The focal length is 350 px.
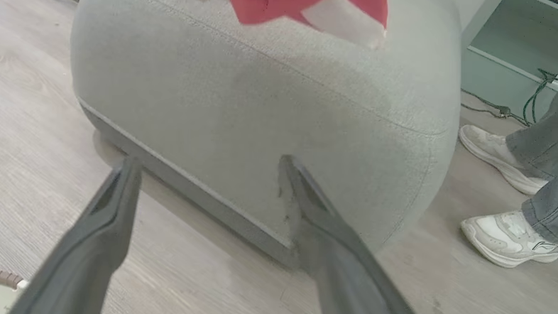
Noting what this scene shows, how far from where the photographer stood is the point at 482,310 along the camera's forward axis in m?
0.742

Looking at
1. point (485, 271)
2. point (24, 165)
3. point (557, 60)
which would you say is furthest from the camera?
point (557, 60)

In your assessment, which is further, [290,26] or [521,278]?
[521,278]

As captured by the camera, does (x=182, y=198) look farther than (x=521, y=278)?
No

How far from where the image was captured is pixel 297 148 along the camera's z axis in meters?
0.437

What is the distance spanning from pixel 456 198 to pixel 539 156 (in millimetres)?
266

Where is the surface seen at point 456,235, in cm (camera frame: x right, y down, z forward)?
(40.1, 17.8, 88.6)

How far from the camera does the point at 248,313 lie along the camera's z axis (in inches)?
21.68

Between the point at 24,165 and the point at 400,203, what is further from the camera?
the point at 24,165

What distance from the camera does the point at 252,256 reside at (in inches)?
24.56

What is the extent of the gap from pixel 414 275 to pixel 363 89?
476 millimetres

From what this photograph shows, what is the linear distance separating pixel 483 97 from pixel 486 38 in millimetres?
272

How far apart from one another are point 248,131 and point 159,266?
27.0 cm

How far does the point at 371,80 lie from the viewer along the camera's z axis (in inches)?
16.77

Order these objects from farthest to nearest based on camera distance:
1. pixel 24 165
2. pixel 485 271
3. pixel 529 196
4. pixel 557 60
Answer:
pixel 557 60 → pixel 529 196 → pixel 485 271 → pixel 24 165

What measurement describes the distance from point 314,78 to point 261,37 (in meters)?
0.087

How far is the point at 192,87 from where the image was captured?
0.451 meters

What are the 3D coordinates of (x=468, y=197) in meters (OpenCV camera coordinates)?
(0.498, 0.105, 1.024)

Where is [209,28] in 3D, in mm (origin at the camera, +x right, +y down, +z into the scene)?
(-89, -167, 428)

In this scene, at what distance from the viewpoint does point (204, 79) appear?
442 millimetres

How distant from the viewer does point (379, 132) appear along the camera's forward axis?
408 millimetres

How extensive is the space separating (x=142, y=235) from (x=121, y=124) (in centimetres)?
18.9

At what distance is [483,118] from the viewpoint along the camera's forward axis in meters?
1.563
